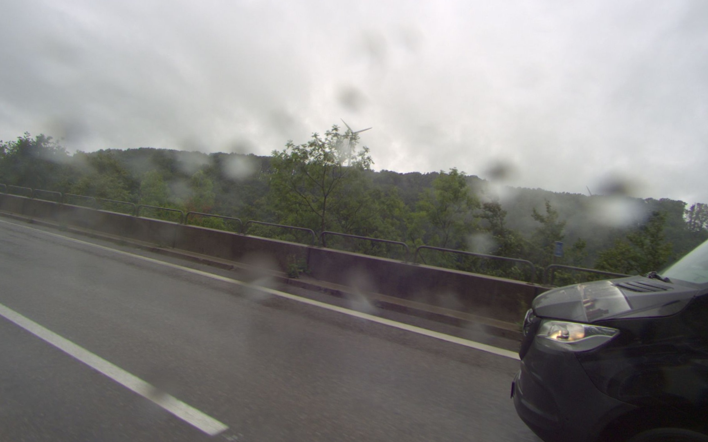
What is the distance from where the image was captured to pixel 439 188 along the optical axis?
17.4 metres

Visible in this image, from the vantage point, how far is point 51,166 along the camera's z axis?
30.4 meters

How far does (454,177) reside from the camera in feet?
56.8

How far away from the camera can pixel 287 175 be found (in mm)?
17266

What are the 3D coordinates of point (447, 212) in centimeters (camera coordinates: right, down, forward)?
(405, -35, 1733)

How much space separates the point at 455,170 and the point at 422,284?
10008 mm

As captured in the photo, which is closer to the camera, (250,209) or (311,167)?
(311,167)

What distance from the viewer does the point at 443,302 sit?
775 cm

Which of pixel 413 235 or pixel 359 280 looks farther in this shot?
pixel 413 235

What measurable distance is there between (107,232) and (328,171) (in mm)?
8304

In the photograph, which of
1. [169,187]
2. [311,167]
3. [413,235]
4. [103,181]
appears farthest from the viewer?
[169,187]

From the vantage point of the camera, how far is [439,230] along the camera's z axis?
1769 cm

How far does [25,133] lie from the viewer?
97.0 ft

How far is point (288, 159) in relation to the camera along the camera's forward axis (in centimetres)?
1558

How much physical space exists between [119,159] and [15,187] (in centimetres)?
781

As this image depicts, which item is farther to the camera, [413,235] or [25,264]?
[413,235]

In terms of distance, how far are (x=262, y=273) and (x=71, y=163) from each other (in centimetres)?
3278

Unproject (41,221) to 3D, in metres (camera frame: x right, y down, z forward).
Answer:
(-11.48, 0.00, 15.18)

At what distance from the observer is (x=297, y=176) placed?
55.4 ft

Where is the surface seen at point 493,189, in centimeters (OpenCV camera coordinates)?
(465, -102, 1332)

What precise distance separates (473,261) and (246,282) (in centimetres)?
824

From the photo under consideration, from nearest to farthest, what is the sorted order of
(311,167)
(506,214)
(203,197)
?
(506,214), (311,167), (203,197)

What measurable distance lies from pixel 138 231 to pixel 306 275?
22.8ft
